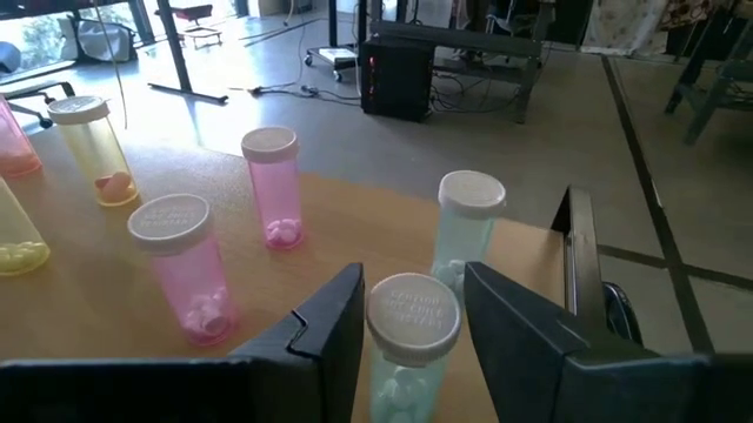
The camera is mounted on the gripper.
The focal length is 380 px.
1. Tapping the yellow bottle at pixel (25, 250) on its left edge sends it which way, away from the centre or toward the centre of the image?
toward the centre
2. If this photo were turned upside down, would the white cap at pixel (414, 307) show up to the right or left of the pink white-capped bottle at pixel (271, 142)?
left
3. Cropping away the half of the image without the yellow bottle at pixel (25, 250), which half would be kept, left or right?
left
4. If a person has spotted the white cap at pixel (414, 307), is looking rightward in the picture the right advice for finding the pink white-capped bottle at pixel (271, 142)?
no
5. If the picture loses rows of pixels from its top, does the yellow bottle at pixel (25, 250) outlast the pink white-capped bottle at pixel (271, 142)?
yes
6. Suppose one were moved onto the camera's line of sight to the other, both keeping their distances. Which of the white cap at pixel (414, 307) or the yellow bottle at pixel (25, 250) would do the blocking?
the white cap
